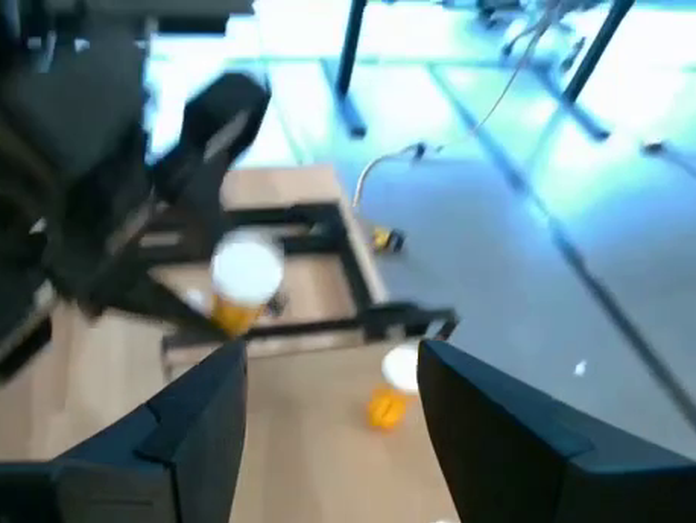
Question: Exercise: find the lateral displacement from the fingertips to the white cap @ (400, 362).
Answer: Right 4.9 cm.

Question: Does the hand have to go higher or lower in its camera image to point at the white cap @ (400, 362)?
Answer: Down.

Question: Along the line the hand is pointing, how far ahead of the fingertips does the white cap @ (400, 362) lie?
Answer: Roughly 14.6 cm.

